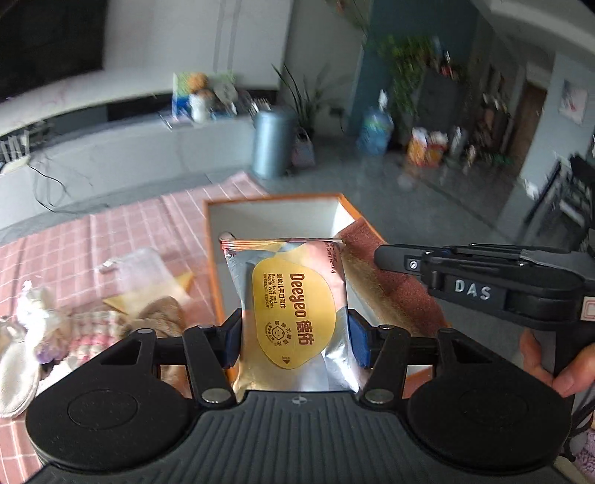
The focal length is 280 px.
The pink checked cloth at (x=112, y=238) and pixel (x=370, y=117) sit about 2.29 m from each other.
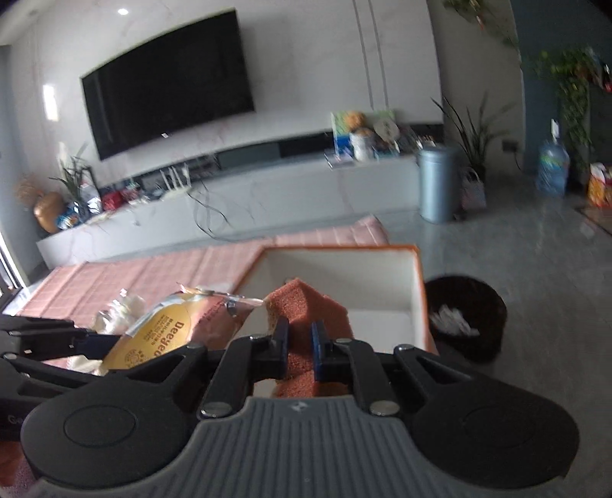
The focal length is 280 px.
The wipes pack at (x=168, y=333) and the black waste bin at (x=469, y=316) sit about 0.74 m from each other.
